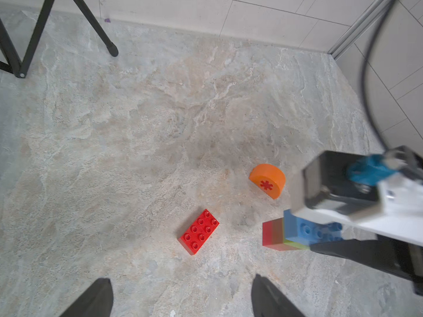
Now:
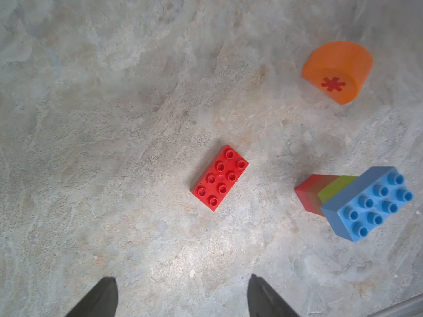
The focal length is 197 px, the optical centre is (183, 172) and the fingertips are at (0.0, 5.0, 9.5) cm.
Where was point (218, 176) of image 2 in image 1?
[199, 228]
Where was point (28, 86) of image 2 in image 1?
[81, 152]
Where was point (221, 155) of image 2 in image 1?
[201, 214]
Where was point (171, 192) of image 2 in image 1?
[163, 238]
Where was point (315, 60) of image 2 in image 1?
[255, 171]
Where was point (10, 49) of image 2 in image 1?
[76, 131]
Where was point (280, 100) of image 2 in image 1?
[237, 190]
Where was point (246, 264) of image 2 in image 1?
[217, 311]
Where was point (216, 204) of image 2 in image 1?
[197, 248]
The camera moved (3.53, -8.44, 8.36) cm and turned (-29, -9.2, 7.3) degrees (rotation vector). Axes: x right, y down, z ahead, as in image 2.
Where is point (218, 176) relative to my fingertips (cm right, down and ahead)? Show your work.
Same point in image 1: (199, 228)
Lens distortion: small, but non-square pixels can throw off triangulation
Depth by eye ≈ 21.0 cm
Right of the camera = (x − centre x) × depth / focal length = (218 − 183) × 21.0 / 197 = 3.7 cm
Down from the camera = (y − centre y) × depth / focal length = (176 − 172) × 21.0 / 197 = 0.4 cm
From the fingertips = (right, down, depth) − fingertips = (3.7, 0.4, 21.0) − (0.0, 5.0, 9.5) = (3.7, -4.6, 11.5) cm
Between the fingers? no
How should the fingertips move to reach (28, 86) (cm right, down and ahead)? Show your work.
Same point in image 1: (81, 152)
Lens distortion: small
Without the rotation = (81, 152) rotated by (29, 9.2, -7.3) degrees = (96, 56)
Parallax in x = 96 − 28 = 68 px
Pixels from centre = 96 − 183 = -87 px
Depth = (focal length × move right − pixels from centre × move ahead) / parallax = (197 × 3.53 − (-87) × 8.36) / 68 = (695.41 − (-727.32)) / 68 = 1422.73 / 68 = 20.9 cm
Right of the camera ≈ -16.5 cm
Down from the camera ≈ -8.6 cm
From the fingertips = (right, down, depth) − fingertips = (-16.5, -8.6, 20.9) − (0.0, 5.0, 9.5) = (-16.5, -13.6, 11.4) cm
Between the fingers? no
